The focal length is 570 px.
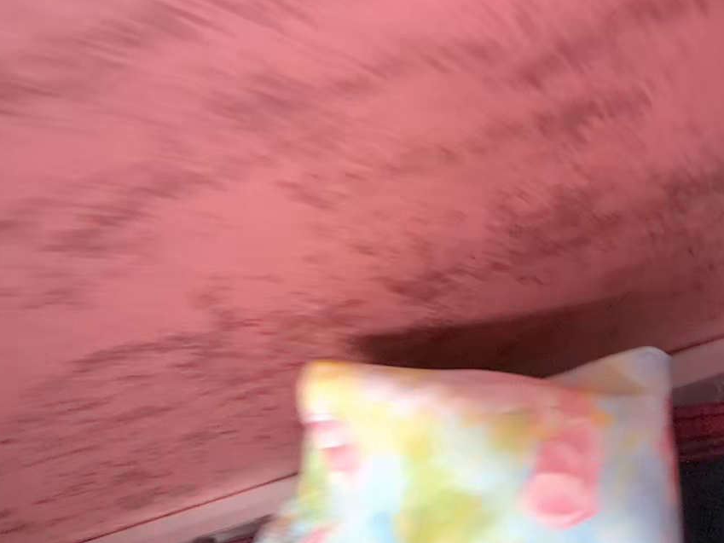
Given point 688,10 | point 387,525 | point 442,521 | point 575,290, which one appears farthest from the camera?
point 575,290

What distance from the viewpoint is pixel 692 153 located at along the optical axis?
23.4cm

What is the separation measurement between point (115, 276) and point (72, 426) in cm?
11.3

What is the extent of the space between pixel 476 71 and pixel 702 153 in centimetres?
11.6

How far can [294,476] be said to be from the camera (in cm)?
40.4

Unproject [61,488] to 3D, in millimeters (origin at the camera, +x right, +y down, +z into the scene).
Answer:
(-165, 116, 391)

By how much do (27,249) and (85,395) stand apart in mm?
94

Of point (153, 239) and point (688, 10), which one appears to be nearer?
point (688, 10)

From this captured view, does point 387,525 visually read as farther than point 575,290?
No

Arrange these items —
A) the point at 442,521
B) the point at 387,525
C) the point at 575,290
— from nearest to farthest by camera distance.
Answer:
the point at 442,521 → the point at 387,525 → the point at 575,290

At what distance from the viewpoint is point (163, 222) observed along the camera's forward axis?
0.255 metres

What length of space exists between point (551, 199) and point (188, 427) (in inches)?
9.24

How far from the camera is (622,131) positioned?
0.227m

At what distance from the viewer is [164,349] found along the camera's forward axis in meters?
0.308

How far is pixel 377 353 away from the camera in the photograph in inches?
12.61

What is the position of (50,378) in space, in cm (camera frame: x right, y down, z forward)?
(-14.0, 4.6, 31.8)

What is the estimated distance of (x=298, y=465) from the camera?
1.301 ft

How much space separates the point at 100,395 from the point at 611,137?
27.6 centimetres

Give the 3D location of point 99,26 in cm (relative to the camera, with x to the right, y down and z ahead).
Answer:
(-7.8, -7.2, 20.0)

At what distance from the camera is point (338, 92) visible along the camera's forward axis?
0.215 meters

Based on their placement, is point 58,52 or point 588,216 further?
point 588,216

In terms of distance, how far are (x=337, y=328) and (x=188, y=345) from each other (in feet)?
0.228

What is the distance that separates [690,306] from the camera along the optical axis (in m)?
0.307
